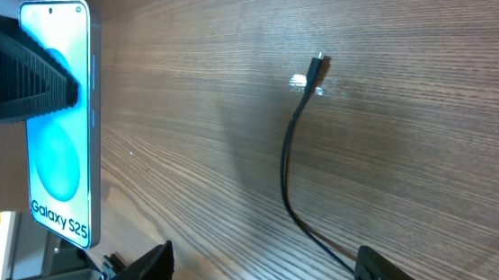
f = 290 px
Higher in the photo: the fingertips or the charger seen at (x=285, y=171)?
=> the charger seen at (x=285, y=171)
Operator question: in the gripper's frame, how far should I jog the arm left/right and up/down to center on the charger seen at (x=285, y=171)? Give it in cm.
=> right 2 cm, then down 8 cm
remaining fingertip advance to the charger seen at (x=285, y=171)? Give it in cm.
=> roughly 21 cm
